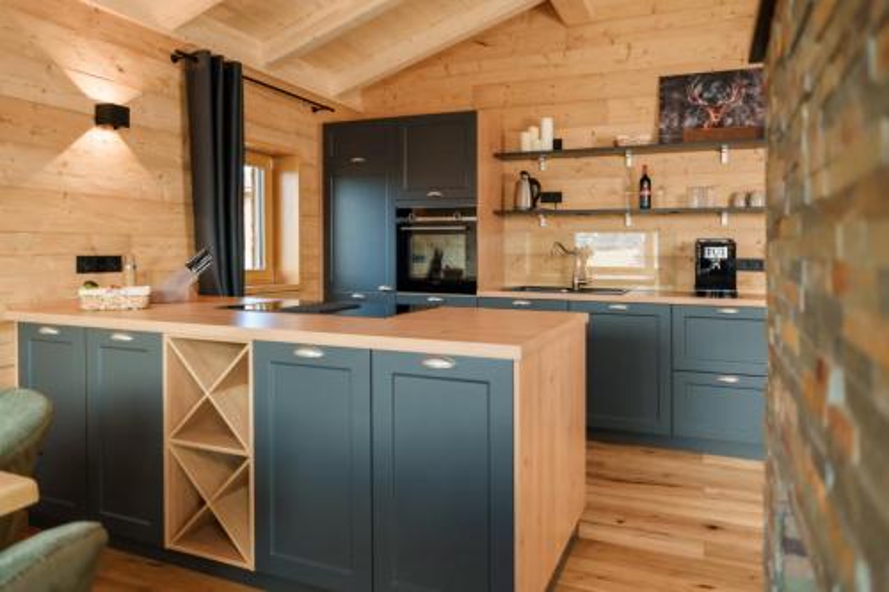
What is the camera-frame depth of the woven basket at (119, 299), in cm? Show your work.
Opposite edges: (79, 299), (150, 296)
Physical size across the view ≈ 31.1 cm
Size in the image = √((150 − 79)² + (299 − 296)²) = 71 px
Focal length ≈ 670 px
Distance = focal length × physical size ÷ size in the image = 670 × 31.1 ÷ 71 = 293.5 cm
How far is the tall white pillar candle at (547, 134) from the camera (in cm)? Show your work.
Opposite edges: (546, 116), (547, 150)
Physical size across the view ≈ 24.4 cm
Size in the image = √((547 − 546)² + (150 − 116)²) = 34 px
Distance = focal length × physical size ÷ size in the image = 670 × 24.4 ÷ 34 = 480.8 cm
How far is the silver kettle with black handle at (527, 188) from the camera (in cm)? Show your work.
Opposite edges: (526, 170), (523, 210)
Physical size across the view ≈ 29.2 cm
Size in the image = √((526 − 523)² + (210 − 170)²) = 40 px
Distance = focal length × physical size ÷ size in the image = 670 × 29.2 ÷ 40 = 489.1 cm
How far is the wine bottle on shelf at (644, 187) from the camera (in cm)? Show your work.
Opposite edges: (645, 165), (645, 210)
Physical size across the view ≈ 30.9 cm
Size in the image = 210 − 165 = 45 px
Distance = focal length × physical size ÷ size in the image = 670 × 30.9 ÷ 45 = 460.1 cm
